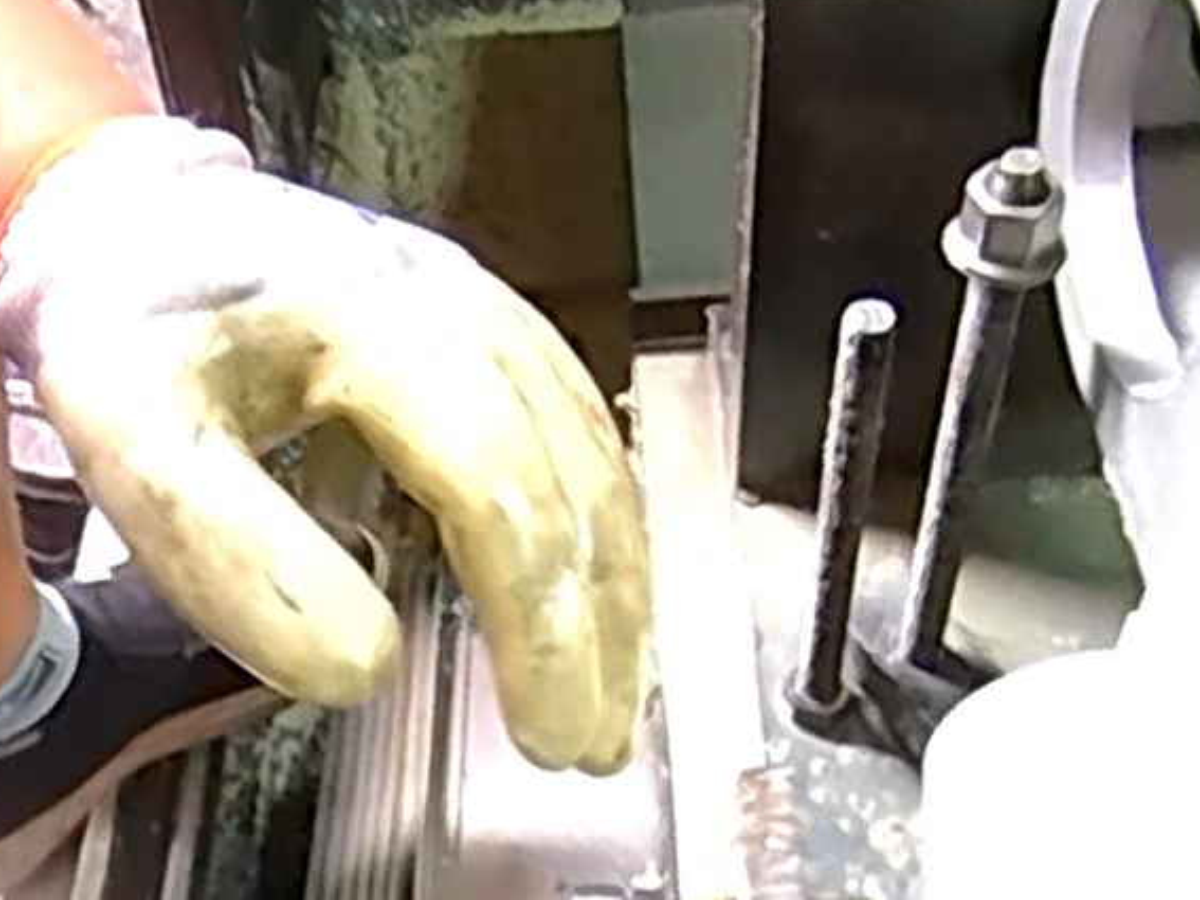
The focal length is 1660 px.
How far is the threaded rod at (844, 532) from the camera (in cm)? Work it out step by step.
Endpoints: (872, 296), (817, 717)
Physical size ≈ 14.6 cm
Size in the image = √((872 - 817)² + (717 - 296)²) = 425 px
Distance from the camera = focal length × physical size / size in the image = 1660 × 14.6 / 425 = 57.0 cm
